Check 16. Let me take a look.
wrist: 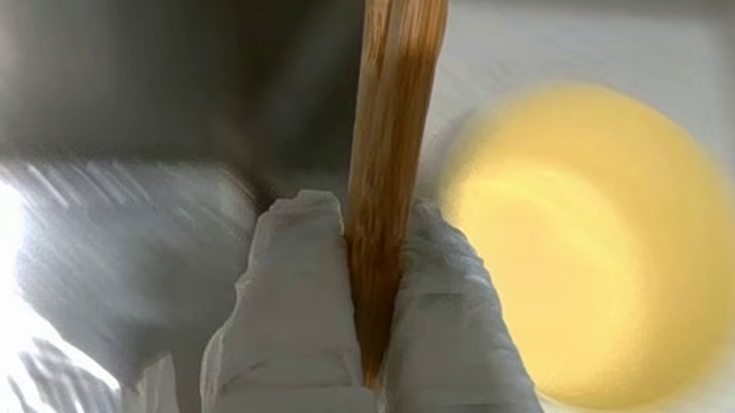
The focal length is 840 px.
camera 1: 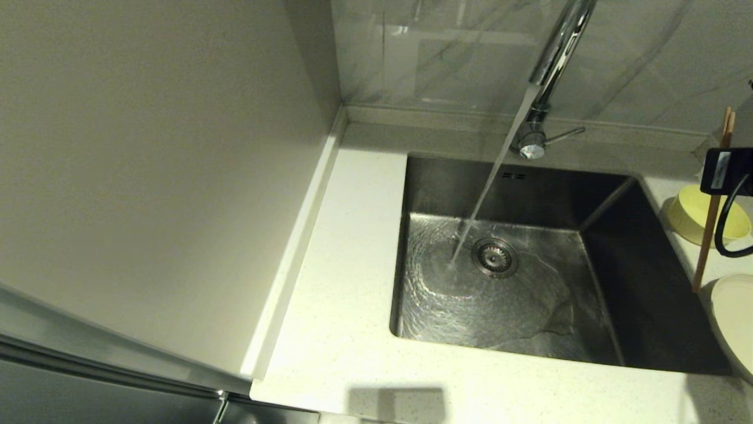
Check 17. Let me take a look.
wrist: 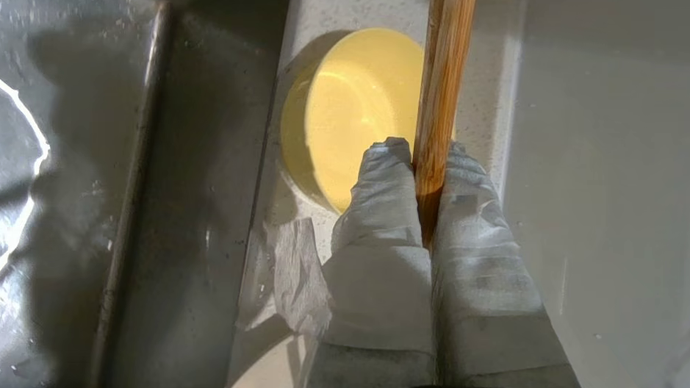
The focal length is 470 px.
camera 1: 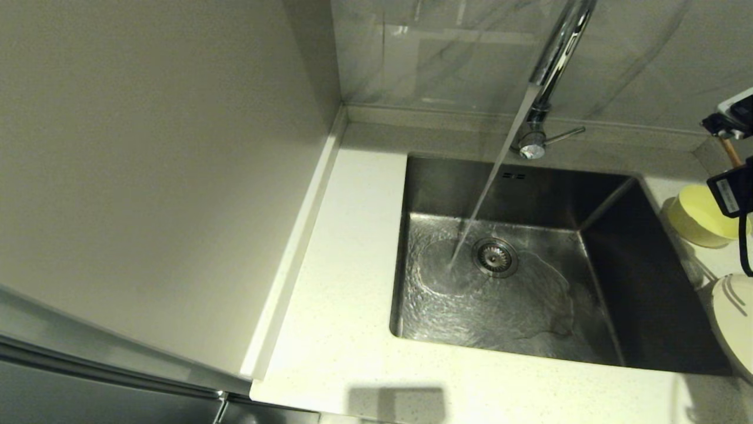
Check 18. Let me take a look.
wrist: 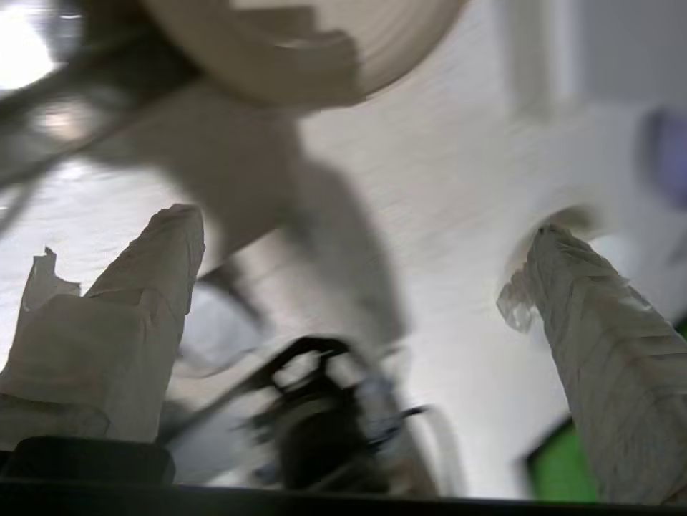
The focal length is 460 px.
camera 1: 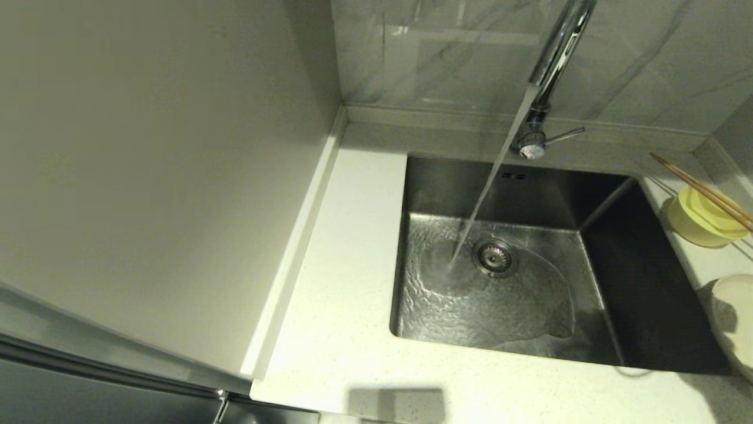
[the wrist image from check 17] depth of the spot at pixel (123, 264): 441mm
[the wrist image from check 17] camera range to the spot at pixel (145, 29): 452mm
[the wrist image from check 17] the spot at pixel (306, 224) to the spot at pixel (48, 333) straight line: 262mm
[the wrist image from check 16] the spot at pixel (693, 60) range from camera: 406mm
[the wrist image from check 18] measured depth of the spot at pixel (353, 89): 253mm
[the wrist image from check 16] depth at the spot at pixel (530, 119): 353mm
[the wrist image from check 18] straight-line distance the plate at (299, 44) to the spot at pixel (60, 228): 161mm
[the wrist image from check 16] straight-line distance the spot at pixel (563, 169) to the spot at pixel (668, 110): 69mm
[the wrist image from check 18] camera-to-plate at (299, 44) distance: 241mm
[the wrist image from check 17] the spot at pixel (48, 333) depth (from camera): 410mm
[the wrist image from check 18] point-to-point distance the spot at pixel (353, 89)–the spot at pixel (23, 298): 216mm
